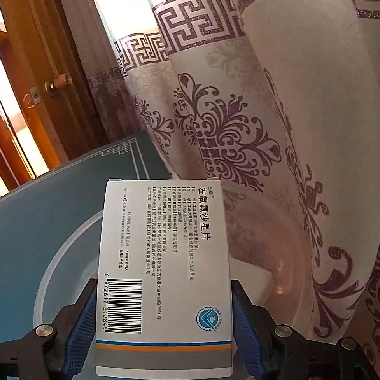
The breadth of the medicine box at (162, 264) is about 6 centimetres.
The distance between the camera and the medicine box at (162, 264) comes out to 11 centimetres.
